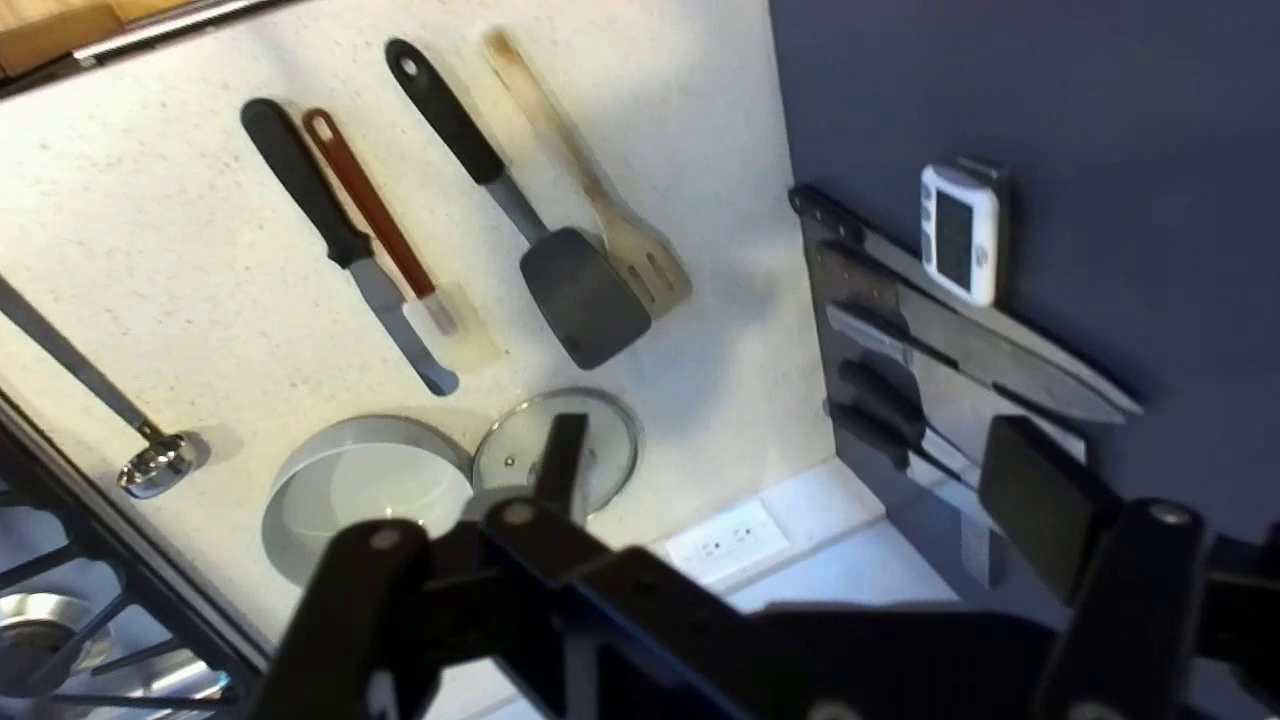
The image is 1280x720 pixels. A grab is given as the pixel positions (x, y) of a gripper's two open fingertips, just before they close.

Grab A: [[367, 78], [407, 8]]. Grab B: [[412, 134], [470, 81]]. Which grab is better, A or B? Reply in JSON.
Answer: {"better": "B", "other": "slips"}

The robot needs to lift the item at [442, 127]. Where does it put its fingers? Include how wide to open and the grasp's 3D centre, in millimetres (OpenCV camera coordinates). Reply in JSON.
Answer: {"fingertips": [[420, 133], [471, 95]], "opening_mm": 49, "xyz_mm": [-154, -193, 569]}

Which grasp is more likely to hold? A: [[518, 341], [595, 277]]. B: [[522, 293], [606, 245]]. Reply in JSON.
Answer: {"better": "B", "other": "slips"}

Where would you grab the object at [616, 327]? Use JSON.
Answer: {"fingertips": [[538, 323], [623, 265]]}

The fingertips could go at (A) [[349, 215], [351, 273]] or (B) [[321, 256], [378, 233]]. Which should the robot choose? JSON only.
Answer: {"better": "B", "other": "too_narrow"}

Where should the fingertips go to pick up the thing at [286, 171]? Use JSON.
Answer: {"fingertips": [[301, 254], [373, 205]]}

